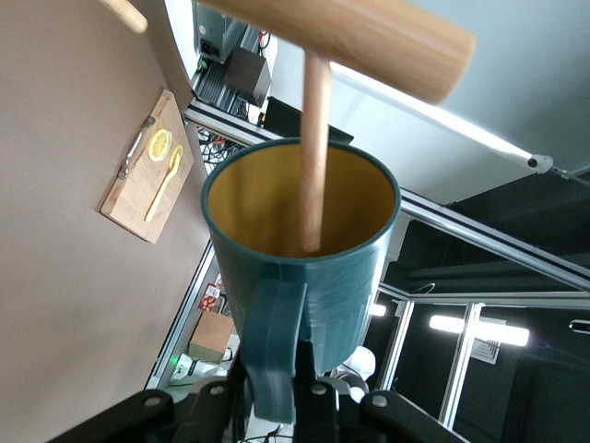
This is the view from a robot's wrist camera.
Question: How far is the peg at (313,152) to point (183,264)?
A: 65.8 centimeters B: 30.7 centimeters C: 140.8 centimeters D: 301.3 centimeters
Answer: C: 140.8 centimeters

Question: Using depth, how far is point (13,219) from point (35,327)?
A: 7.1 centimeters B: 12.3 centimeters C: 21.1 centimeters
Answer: C: 21.1 centimeters

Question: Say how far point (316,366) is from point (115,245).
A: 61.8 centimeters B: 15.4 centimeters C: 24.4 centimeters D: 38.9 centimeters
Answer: A: 61.8 centimeters

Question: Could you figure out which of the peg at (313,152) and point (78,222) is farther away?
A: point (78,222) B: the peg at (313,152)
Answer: A: point (78,222)

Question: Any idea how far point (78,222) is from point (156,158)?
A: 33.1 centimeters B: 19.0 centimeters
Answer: B: 19.0 centimeters

